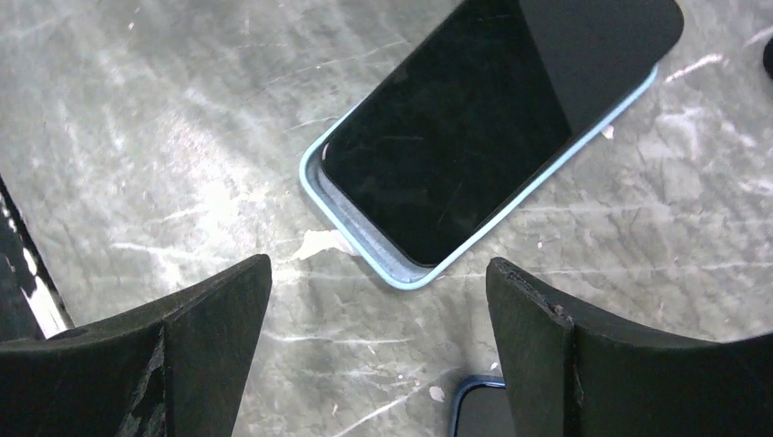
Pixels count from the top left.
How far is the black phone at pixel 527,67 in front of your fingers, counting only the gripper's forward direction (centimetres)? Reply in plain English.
Along the tool axis, the black phone at pixel 527,67 sits beyond the tool tip by 7.0 centimetres.
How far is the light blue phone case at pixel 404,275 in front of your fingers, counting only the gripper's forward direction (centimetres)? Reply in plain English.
Along the tool axis, the light blue phone case at pixel 404,275 sits beyond the tool tip by 1.1 centimetres.
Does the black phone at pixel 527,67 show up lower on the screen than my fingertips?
No.
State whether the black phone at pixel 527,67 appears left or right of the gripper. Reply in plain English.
The black phone at pixel 527,67 is positioned to the gripper's right.
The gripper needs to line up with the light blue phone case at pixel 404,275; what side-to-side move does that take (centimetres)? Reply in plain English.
The arm's lateral step to align the jaws with the light blue phone case at pixel 404,275 is 1.0 centimetres to the right.
